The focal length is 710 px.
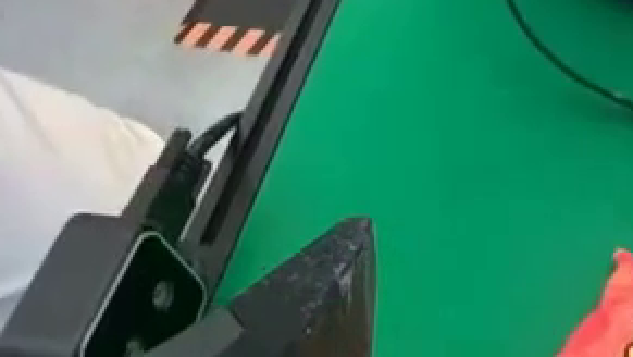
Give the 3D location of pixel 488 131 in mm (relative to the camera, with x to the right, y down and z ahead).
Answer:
(67, -18, 267)

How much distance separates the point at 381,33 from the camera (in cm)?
30.9

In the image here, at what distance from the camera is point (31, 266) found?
53.2 centimetres

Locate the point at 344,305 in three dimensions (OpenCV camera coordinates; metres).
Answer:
(0.004, 0.015, 0.085)

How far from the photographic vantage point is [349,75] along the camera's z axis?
29.9 centimetres

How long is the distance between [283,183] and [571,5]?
0.146m

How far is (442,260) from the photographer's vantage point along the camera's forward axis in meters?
0.242

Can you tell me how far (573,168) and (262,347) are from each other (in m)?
0.206

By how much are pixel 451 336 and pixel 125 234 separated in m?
0.103

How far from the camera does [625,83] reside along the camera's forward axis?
0.263m

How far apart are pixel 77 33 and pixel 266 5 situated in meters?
0.423

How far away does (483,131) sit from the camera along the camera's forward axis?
26.7 cm

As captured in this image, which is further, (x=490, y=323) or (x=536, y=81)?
(x=536, y=81)

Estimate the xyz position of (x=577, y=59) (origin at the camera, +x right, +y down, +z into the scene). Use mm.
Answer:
(107, -48, 275)

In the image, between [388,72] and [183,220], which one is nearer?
[183,220]

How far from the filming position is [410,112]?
0.922 ft

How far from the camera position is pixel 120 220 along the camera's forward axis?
0.213 m

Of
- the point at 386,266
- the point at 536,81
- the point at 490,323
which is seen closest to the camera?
the point at 490,323

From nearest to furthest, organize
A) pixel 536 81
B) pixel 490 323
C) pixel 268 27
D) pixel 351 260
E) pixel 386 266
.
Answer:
1. pixel 351 260
2. pixel 490 323
3. pixel 386 266
4. pixel 536 81
5. pixel 268 27

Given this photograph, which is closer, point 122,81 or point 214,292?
point 214,292

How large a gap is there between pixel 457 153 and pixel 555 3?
0.296 feet

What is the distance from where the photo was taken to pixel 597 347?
0.635 ft

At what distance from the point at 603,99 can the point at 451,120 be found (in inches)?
2.39
